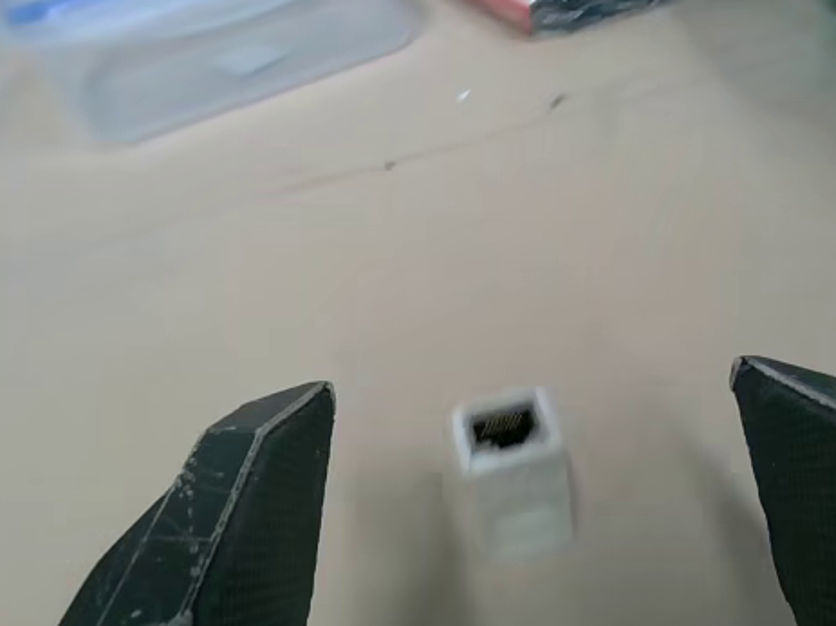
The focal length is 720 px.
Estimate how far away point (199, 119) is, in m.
0.33
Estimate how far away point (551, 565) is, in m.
0.13
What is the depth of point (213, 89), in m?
0.32
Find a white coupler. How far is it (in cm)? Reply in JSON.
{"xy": [511, 468], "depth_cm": 12.1}
